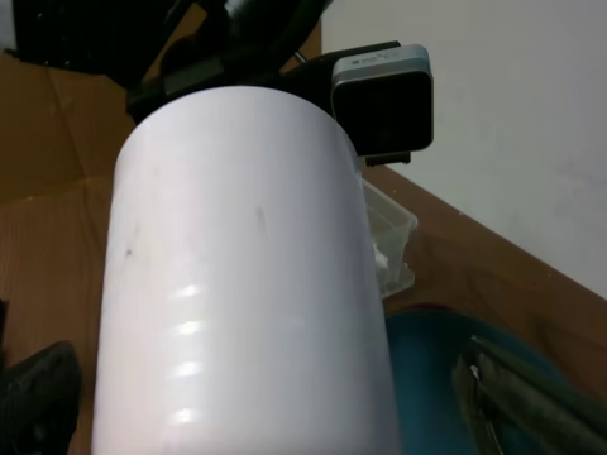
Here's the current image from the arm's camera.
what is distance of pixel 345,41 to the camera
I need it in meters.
0.892 meters

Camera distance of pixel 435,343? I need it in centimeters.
46.7 centimeters

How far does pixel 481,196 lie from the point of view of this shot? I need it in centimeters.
68.3 centimeters

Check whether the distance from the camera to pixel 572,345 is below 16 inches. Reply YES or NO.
NO

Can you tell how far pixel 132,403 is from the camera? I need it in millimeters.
70 millimeters

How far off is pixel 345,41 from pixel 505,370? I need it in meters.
0.916 meters

